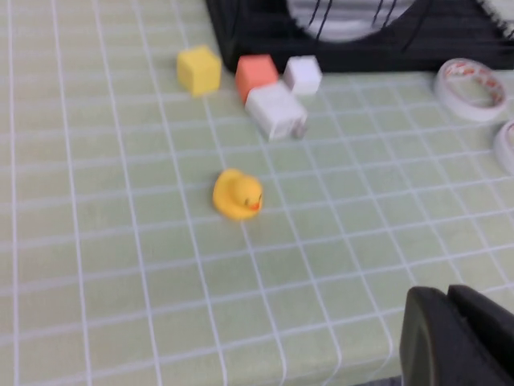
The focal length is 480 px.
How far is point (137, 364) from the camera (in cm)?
36.4
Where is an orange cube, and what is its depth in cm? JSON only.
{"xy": [255, 71], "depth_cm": 52.9}
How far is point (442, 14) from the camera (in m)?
0.689
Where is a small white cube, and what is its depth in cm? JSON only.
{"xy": [302, 74], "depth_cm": 55.5}
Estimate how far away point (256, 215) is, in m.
0.462
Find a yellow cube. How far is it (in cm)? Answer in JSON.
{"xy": [198, 67], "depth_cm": 51.2}
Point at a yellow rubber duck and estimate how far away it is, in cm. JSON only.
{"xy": [238, 190], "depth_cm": 43.0}
